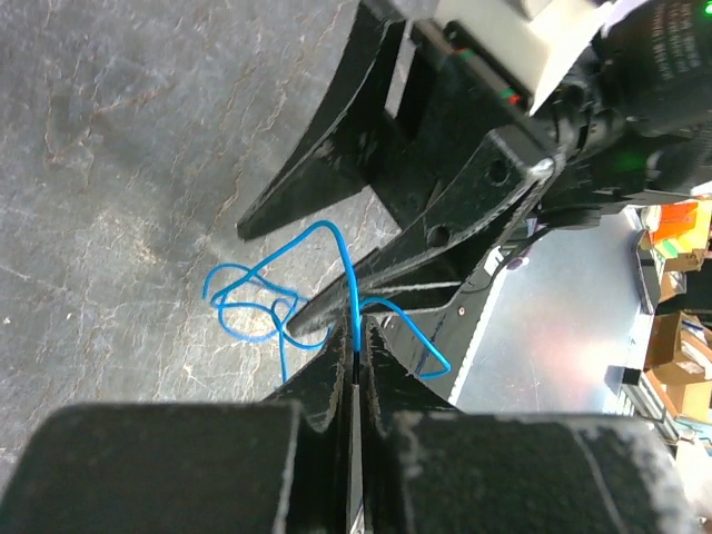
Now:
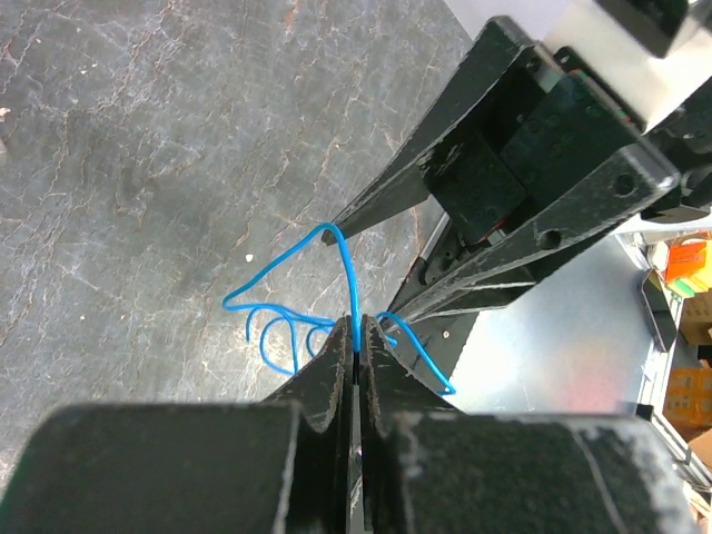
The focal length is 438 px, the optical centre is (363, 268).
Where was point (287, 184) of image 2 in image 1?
[285, 127]
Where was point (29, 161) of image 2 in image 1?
out of view
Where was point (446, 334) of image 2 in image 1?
[462, 310]
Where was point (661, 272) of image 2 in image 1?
[652, 232]
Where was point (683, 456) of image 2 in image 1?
[660, 415]
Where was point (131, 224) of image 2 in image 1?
[73, 181]
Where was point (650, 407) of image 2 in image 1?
[636, 372]
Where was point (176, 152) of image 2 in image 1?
[133, 77]
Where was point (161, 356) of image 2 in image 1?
[129, 365]
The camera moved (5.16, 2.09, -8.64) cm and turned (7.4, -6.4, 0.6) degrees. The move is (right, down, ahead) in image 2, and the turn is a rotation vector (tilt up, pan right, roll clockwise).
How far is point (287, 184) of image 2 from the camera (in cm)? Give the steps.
In image 1: (285, 127)
Lens distortion: small
With the camera's turn undone = (285, 127) rotated by (-7.4, 6.4, -0.6) degrees = (335, 189)
Disparity in x = 335 − 287 = 48 px
Pixels from centre = 335 − 363 = -28 px
Depth = (focal length × move right − pixels from centre × move ahead) / disparity = (438 × 5.16 − (-28) × (-8.64)) / 48 = (2260.08 − 241.92) / 48 = 2018.16 / 48 = 42.0 cm
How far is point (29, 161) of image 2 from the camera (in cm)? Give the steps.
In image 1: out of view, so can't triangulate
Depth ≈ 31.0 cm
